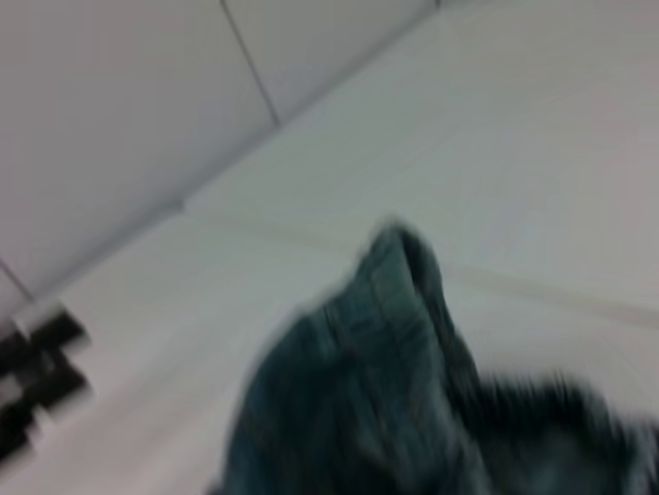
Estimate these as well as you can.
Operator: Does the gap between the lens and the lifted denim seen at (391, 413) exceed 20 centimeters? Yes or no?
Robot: Yes
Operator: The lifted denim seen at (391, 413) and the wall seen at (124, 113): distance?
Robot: 58.4 centimeters
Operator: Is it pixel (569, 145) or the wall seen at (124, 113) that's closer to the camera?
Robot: Pixel (569, 145)
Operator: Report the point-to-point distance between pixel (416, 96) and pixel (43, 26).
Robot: 42.7 centimeters
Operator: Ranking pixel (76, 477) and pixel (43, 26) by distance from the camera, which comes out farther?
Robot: Pixel (43, 26)
